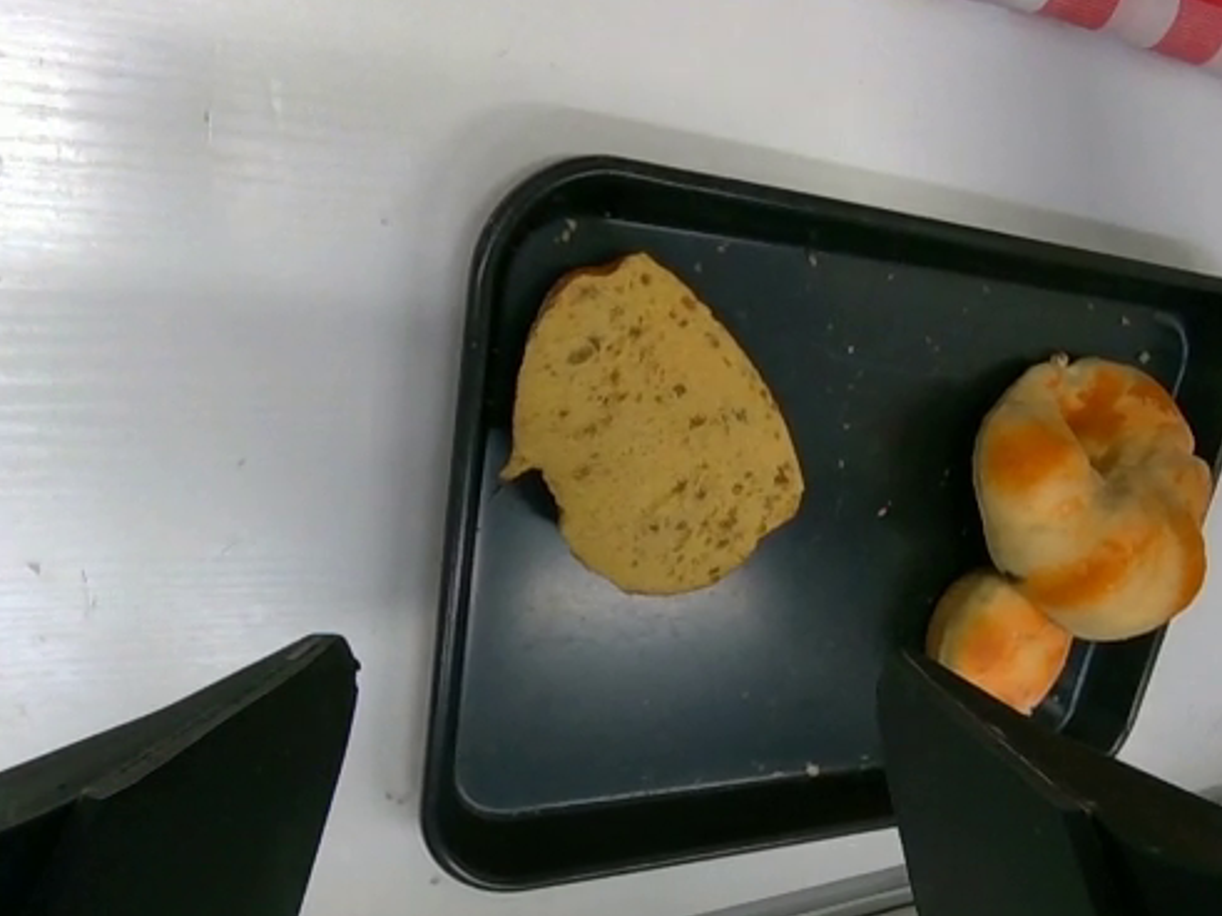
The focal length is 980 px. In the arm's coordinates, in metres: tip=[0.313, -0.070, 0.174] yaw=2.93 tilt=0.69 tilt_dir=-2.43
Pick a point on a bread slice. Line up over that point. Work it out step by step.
Bread slice: at (650, 426)
Going straight down, the gripper lands at: (384, 438)
Gap right in the picture ≈ 0.075 m
Gap up in the picture ≈ 0.002 m
Picture right, in the arm's axes = (cos(yaw), sin(yaw)) = (cos(2.93), sin(2.93)) = (-0.978, 0.210)
Picture up, in the arm's axes = (-sin(yaw), cos(yaw)) = (-0.210, -0.978)
Move = gap right × picture right + gap up × picture up = 0.075 × (-0.978, 0.210) + 0.002 × (-0.210, -0.978) = (-0.074, 0.014) m
Goal = tip + move = (0.313, -0.070) + (-0.074, 0.014) = (0.239, -0.056) m
Length of the move = √((-0.074)² + 0.014²) = 0.075 m
Lined up before moving (within 0.02 m)? 0.075 ≥ 0.02, so no
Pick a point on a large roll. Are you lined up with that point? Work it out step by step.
Large roll: at (1091, 496)
Going straight down, the gripper lands at: (384, 438)
Gap right in the picture ≈ 0.243 m
Gap up in the picture ≈ -0.035 m
Picture right, in the arm's axes = (cos(yaw), sin(yaw)) = (cos(2.93), sin(2.93)) = (-0.978, 0.210)
Picture up, in the arm's axes = (-sin(yaw), cos(yaw)) = (-0.210, -0.978)
Move = gap right × picture right + gap up × picture up = 0.243 × (-0.978, 0.210) + (-0.035) × (-0.210, -0.978) = (-0.230, 0.085) m
Goal = tip + move = (0.313, -0.070) + (-0.230, 0.085) = (0.083, 0.015) m
Length of the move = √((-0.230)² + 0.085²) = 0.245 m
Lined up (within 0.02 m)? 0.245 ≥ 0.02, so no
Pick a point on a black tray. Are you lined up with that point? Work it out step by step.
Black tray: at (675, 770)
Going straight down, the gripper lands at: (384, 438)
Gap right in the picture ≈ 0.101 m
Gap up in the picture ≈ -0.143 m
Picture right, in the arm's axes = (cos(yaw), sin(yaw)) = (cos(2.93), sin(2.93)) = (-0.978, 0.210)
Picture up, in the arm's axes = (-sin(yaw), cos(yaw)) = (-0.210, -0.978)
Move = gap right × picture right + gap up × picture up = 0.101 × (-0.978, 0.210) + (-0.143) × (-0.210, -0.978) = (-0.069, 0.161) m
Goal = tip + move = (0.313, -0.070) + (-0.069, 0.161) = (0.244, 0.091) m
Length of the move = √((-0.069)² + 0.161²) = 0.175 m
Lined up (within 0.02 m)? 0.175 ≥ 0.02, so no
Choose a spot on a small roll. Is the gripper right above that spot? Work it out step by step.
Small roll: at (999, 638)
Going straight down, the gripper lands at: (384, 438)
Gap right in the picture ≈ 0.227 m
Gap up in the picture ≈ -0.096 m
Picture right, in the arm's axes = (cos(yaw), sin(yaw)) = (cos(2.93), sin(2.93)) = (-0.978, 0.210)
Picture up, in the arm's axes = (-sin(yaw), cos(yaw)) = (-0.210, -0.978)
Move = gap right × picture right + gap up × picture up = 0.227 × (-0.978, 0.210) + (-0.096) × (-0.210, -0.978) = (-0.202, 0.142) m
Goal = tip + move = (0.313, -0.070) + (-0.202, 0.142) = (0.111, 0.072) m
Length of the move = √((-0.202)² + 0.142²) = 0.247 m
Lined up (within 0.02 m)? 0.247 ≥ 0.02, so no
